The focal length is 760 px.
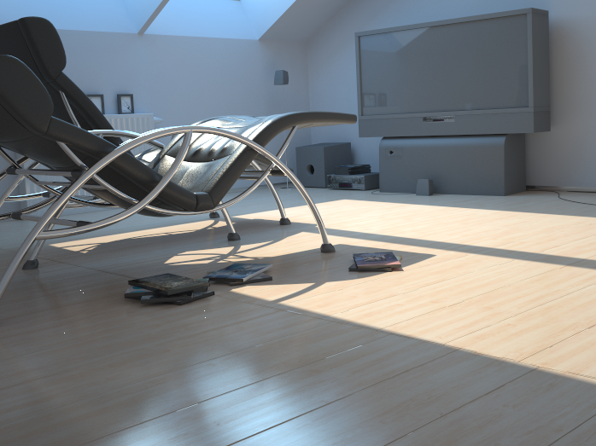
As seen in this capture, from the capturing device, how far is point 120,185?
10.6 ft

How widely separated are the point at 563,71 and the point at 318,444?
5.14 metres

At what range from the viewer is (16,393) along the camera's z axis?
1.98 metres

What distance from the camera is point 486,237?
13.3ft

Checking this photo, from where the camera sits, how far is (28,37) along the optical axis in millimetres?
3741

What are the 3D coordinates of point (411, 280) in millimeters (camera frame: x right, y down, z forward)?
(461, 232, 3090)

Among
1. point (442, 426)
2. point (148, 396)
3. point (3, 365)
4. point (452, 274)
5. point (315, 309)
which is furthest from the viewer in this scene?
point (452, 274)

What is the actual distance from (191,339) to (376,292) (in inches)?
32.2

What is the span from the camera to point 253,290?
10.0 ft

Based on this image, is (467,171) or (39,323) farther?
(467,171)

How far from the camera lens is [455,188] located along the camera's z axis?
626cm

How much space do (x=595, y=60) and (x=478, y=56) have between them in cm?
89

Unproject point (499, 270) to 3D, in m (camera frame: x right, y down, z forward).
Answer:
(0.85, 0.20, 3.19)

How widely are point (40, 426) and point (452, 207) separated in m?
4.07

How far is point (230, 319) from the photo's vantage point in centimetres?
262

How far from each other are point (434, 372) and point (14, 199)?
326 cm

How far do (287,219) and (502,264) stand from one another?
1.91 metres

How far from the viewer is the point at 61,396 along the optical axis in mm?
1945

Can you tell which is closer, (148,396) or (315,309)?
(148,396)

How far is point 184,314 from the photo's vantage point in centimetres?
272

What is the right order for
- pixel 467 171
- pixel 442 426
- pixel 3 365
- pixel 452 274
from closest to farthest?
pixel 442 426 → pixel 3 365 → pixel 452 274 → pixel 467 171

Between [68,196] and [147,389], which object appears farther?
[68,196]

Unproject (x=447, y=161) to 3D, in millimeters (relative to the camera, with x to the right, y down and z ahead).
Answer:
(1251, -514, 6286)
